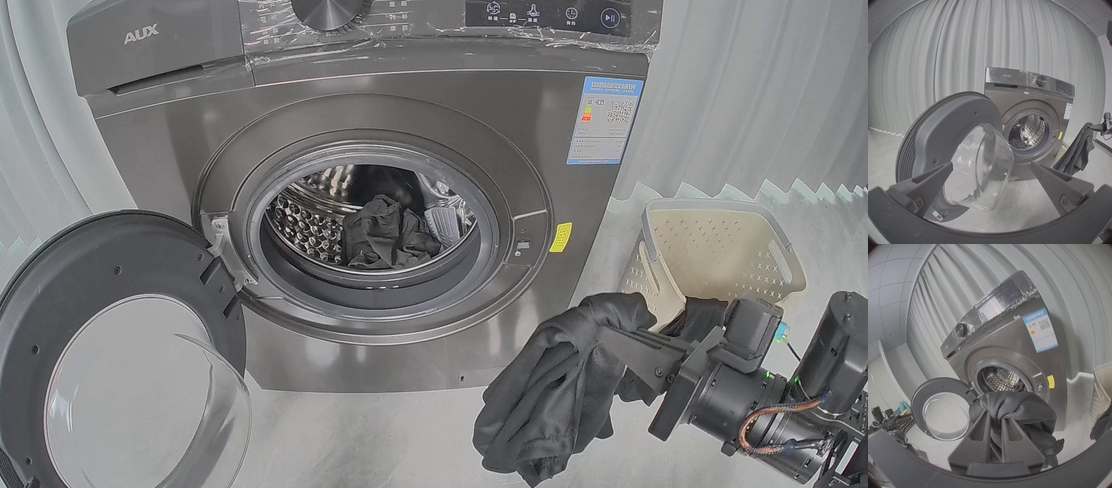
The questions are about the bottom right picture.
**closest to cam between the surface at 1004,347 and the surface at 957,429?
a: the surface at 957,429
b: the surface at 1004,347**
b

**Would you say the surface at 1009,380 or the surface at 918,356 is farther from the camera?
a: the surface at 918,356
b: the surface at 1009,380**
a

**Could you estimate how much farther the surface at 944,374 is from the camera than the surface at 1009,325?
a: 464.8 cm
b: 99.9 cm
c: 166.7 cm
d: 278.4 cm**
c

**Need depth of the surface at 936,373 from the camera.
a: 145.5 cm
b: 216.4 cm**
b

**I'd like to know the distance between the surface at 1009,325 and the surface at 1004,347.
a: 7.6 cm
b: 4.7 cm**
a

